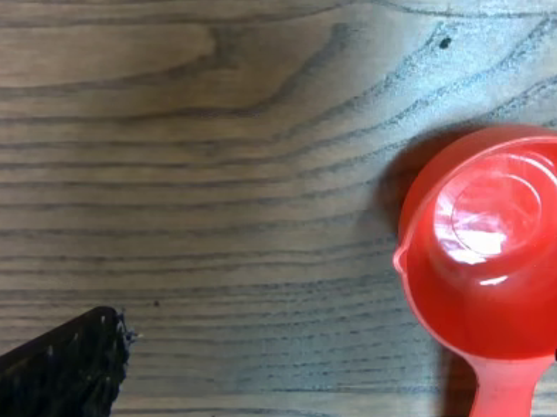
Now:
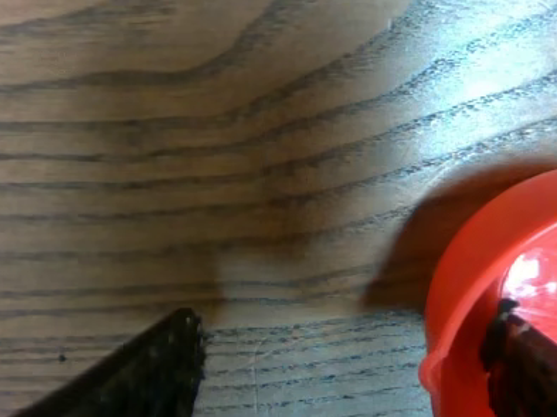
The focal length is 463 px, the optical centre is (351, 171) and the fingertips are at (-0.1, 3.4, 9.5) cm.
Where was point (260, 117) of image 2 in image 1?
[296, 138]
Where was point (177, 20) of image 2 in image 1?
[240, 74]
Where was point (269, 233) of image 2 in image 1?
[302, 217]
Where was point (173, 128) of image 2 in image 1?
[236, 146]
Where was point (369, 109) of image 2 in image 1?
[370, 134]
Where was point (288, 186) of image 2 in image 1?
[314, 185]
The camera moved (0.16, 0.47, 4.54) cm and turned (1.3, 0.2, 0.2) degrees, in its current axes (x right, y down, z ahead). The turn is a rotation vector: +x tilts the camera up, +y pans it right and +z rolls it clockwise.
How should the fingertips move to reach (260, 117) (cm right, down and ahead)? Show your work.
Match in image 1: (296, 138)
Lens distortion: small
Corrected for the turn = (296, 138) rotated by (-1.3, -0.2, -0.2) degrees = (294, 149)
Parallax in x = 294 - 260 = 34 px
Pixels from centre = 294 - 351 = -57 px
Depth = (focal length * move right - pixels from centre * move ahead) / parallax = (463 * 0.16 - (-57) * 4.54) / 34 = (74.08 - (-258.78)) / 34 = 332.86 / 34 = 9.8 cm
Right of the camera = (x - centre x) * depth / focal length = (260 - 351) * 9.8 / 463 = -1.9 cm
Down from the camera = (y - centre y) * depth / focal length = (117 - 171) * 9.8 / 463 = -1.1 cm
From the fingertips = (right, down, depth) - fingertips = (-1.9, -1.1, 9.8) - (-0.1, 3.4, 9.5) = (-1.8, -4.5, 0.3) cm
Would closing now pinch that exact spot? no
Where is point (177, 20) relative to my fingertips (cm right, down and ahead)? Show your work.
Match in image 1: (240, 74)
Lens distortion: small
Corrected for the turn = (240, 74) rotated by (-1.3, -0.2, -0.2) degrees = (238, 85)
Parallax in y = 85 - 20 = 65 px
Pixels from centre = 85 - 171 = -86 px
Depth = (focal length * move down - pixels from centre * move ahead) / parallax = (463 * 0.47 - (-86) * 4.54) / 65 = (217.61 - (-390.44)) / 65 = 608.05 / 65 = 9.4 cm
Right of the camera = (x - centre x) * depth / focal length = (177 - 351) * 9.4 / 463 = -3.5 cm
Down from the camera = (y - centre y) * depth / focal length = (20 - 171) * 9.4 / 463 = -3.1 cm
From the fingertips = (right, down, depth) - fingertips = (-3.5, -3.1, 9.4) - (-0.1, 3.4, 9.5) = (-3.4, -6.5, -0.1) cm
Would closing now pinch that exact spot? no
